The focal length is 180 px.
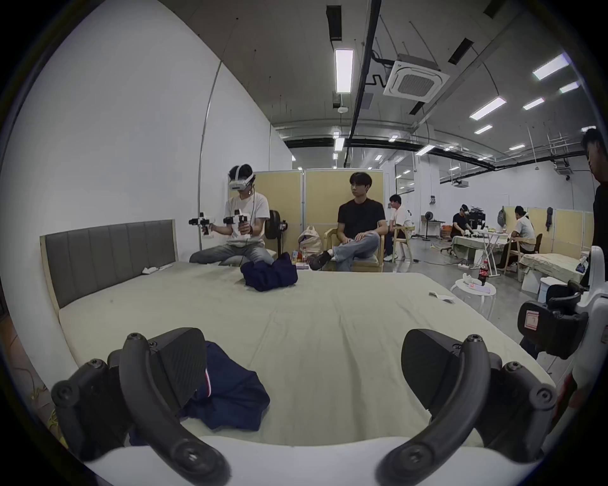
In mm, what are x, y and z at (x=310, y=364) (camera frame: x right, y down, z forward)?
(16, 308, 390)

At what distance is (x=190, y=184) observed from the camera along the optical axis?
1.548m

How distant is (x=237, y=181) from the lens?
137.6 centimetres

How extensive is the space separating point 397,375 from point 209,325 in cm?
59.9

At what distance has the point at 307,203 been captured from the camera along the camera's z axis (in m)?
2.158

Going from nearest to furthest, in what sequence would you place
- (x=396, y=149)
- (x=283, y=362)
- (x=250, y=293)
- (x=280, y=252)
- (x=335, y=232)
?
(x=283, y=362)
(x=250, y=293)
(x=335, y=232)
(x=280, y=252)
(x=396, y=149)

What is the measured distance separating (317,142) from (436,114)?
5.046m

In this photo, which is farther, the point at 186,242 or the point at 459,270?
the point at 459,270

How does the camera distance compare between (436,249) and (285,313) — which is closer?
(285,313)

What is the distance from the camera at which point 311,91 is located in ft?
15.477

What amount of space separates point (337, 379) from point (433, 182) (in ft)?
28.576

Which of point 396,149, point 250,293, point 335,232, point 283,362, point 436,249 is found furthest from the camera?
point 396,149

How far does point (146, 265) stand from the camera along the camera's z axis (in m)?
0.998

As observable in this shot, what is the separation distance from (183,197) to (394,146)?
720.2 cm

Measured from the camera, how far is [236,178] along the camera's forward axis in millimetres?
1381

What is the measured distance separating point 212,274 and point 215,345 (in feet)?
2.604

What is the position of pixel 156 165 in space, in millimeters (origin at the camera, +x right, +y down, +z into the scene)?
(-1234, -652, 1075)

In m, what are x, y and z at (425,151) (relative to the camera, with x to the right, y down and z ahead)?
(4.654, -3.523, 5.252)

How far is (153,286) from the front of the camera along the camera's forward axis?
78.1 cm

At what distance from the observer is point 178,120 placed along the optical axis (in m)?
1.173

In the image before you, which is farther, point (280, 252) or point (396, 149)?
point (396, 149)

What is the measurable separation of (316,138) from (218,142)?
557.3 cm

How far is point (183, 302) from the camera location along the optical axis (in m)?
0.676
